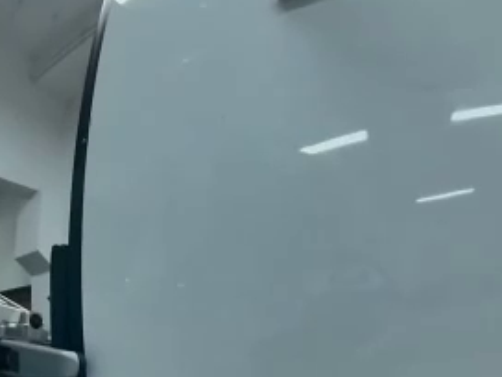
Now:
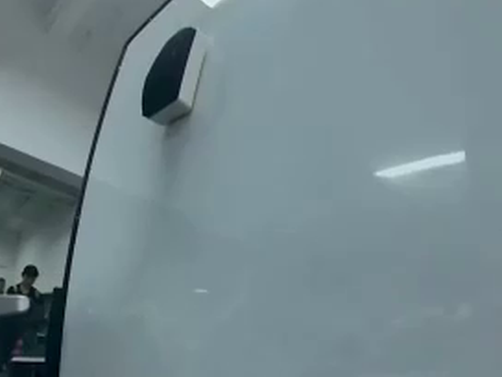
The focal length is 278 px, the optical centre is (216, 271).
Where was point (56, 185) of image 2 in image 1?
out of view
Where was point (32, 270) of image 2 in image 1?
out of view
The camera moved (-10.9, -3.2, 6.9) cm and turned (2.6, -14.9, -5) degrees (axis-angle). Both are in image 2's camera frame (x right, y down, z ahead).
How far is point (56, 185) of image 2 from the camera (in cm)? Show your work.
Same point in image 1: out of view, so can't triangulate
Depth ~ 372.4 cm
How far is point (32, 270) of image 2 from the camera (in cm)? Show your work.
Same point in image 1: out of view, so can't triangulate
Depth ~ 293.7 cm
